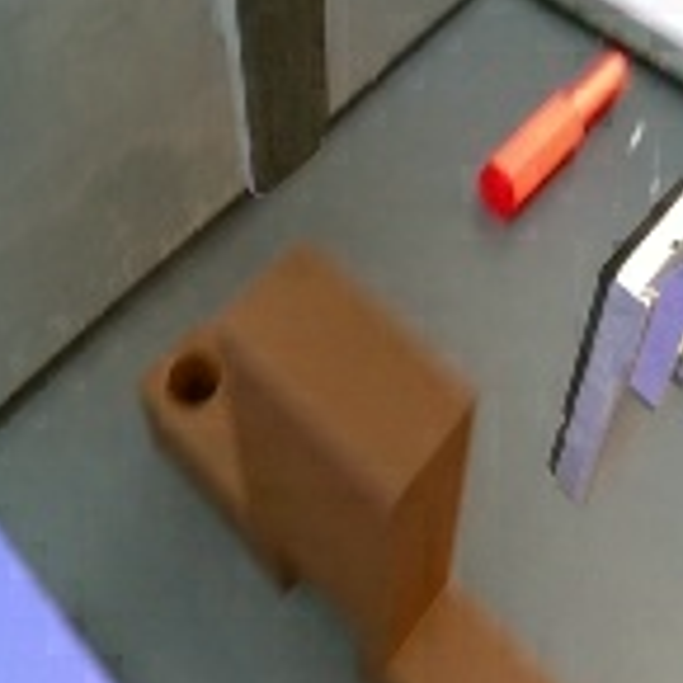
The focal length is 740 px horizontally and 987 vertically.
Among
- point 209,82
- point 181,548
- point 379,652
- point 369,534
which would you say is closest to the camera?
point 369,534

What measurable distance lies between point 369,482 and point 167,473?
0.461ft

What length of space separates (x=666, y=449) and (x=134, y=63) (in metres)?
0.249

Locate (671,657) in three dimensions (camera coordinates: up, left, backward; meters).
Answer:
(-0.081, -0.112, -0.240)

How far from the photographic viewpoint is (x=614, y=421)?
13.2 centimetres

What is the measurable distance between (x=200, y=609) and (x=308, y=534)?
0.230ft

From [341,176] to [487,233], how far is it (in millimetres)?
74

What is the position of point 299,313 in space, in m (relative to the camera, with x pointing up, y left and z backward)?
(0.005, 0.010, -0.185)

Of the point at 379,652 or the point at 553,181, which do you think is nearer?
the point at 379,652

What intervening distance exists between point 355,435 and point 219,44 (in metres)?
0.221

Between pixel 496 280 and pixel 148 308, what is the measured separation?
15.3 centimetres

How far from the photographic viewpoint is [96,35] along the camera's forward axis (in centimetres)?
31.5

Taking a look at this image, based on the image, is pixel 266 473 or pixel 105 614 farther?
pixel 105 614

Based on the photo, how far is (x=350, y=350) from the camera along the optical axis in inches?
7.05

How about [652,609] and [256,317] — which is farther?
[652,609]

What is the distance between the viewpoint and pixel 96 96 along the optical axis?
31.5 cm

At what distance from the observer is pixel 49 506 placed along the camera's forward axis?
10.86 inches

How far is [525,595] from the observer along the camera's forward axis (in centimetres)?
25.3

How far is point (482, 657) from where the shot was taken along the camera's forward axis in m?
0.212

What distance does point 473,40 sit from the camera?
419 millimetres

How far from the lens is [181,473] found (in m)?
0.279

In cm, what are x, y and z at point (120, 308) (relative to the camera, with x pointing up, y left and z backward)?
(1.0, 9.5, -32.4)

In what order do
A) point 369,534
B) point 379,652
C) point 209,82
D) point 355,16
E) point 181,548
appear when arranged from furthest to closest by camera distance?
point 355,16 → point 209,82 → point 181,548 → point 379,652 → point 369,534
